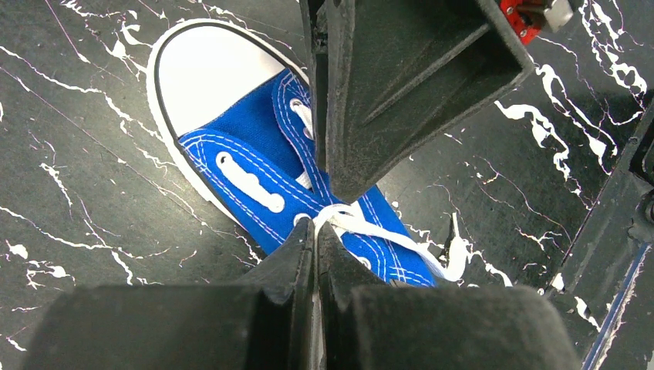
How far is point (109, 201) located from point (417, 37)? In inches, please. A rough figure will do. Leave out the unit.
7

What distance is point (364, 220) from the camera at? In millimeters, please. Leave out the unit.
165

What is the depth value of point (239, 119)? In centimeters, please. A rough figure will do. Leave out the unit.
17

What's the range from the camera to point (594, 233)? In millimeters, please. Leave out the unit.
277

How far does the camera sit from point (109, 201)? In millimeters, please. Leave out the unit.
190

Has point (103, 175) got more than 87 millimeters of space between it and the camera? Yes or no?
yes

